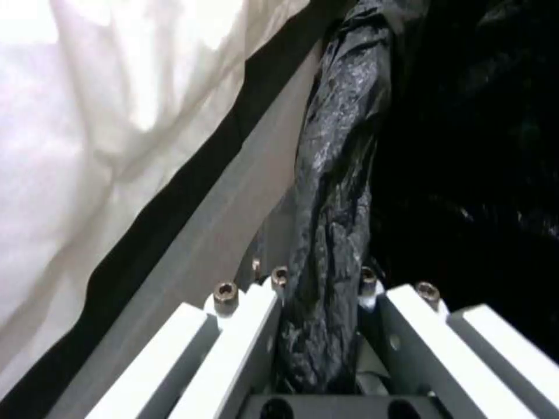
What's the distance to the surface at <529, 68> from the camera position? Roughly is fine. ~16 centimeters.
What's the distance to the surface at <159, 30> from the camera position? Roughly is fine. ~27 centimeters.
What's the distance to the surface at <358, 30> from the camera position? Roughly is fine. ~13 centimeters.
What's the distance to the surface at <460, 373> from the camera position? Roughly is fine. ~6 centimeters.
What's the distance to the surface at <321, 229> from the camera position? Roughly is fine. ~10 centimeters.
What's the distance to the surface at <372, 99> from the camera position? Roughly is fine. ~11 centimeters.
